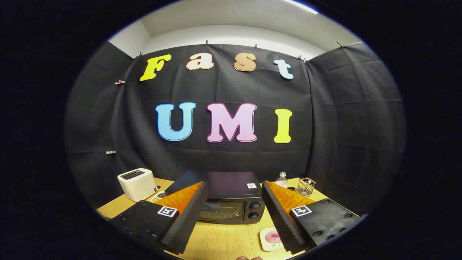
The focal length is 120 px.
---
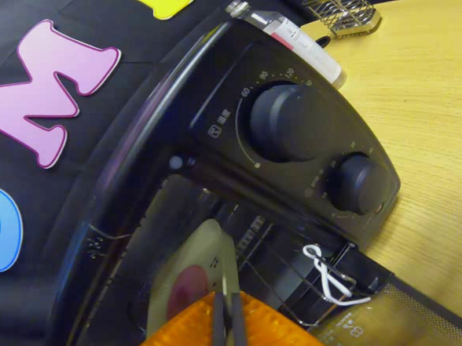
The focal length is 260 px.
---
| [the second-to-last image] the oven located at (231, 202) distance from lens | 0.299 meters |
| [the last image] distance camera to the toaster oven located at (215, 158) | 0.099 meters |
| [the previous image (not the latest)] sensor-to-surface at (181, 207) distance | 0.075 meters |
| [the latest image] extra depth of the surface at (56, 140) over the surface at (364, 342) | 0.399 meters |
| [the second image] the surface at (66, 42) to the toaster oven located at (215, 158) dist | 0.694 meters |
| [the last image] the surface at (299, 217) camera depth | 0.129 meters |
